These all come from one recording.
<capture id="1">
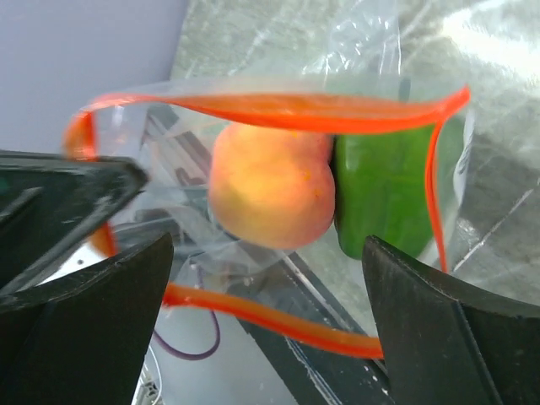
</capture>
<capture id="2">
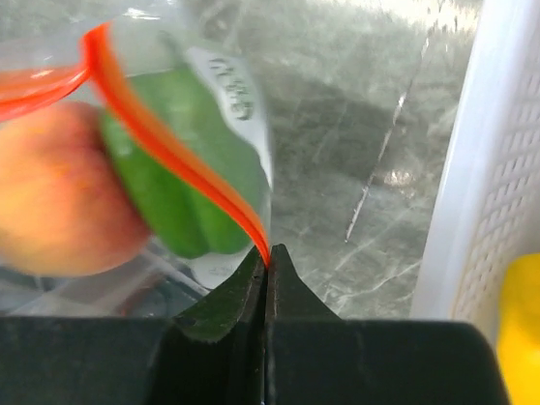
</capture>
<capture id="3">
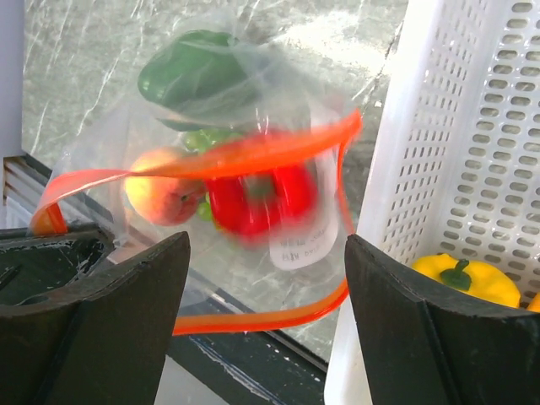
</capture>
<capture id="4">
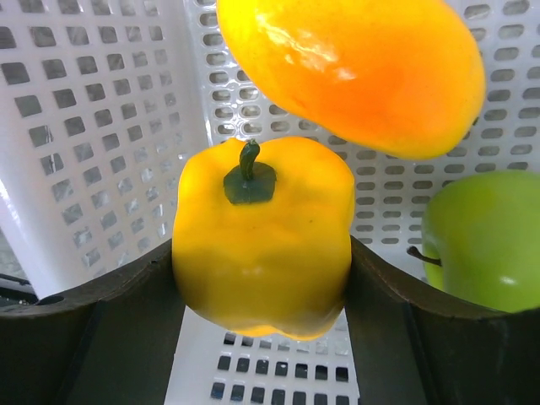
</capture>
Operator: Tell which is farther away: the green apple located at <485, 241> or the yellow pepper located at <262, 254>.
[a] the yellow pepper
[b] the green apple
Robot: b
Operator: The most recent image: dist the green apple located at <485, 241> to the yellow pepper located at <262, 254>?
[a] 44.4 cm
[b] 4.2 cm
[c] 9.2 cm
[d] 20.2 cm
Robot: c
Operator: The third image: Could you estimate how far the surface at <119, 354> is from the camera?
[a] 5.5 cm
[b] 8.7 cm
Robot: b
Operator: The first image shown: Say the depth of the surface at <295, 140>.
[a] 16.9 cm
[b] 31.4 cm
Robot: a
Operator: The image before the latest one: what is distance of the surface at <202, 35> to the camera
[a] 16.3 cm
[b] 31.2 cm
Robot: b
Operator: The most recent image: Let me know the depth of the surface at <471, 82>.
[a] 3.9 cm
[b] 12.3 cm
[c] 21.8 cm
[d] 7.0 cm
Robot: b
